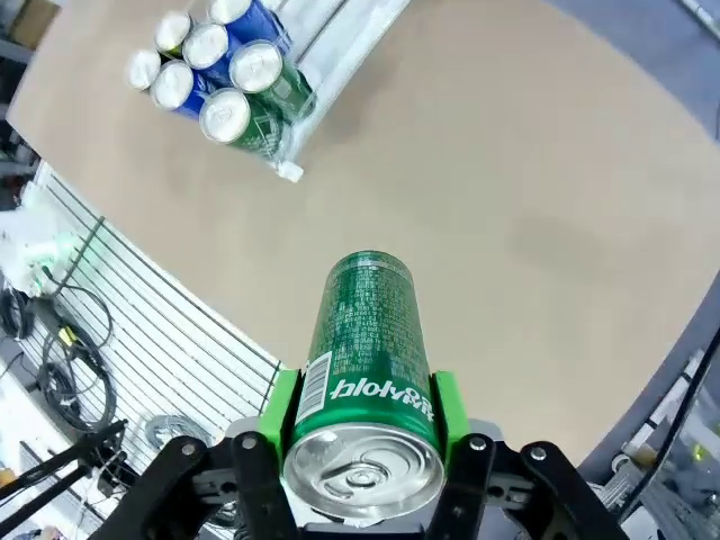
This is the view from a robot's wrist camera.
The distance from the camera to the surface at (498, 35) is 0.413 meters.
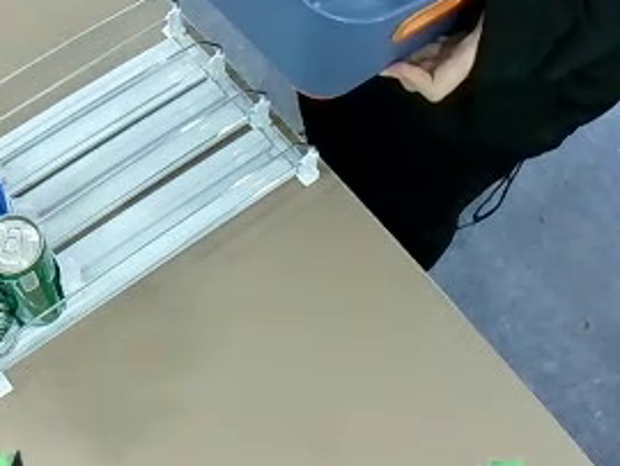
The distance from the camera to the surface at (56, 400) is 0.700 meters.
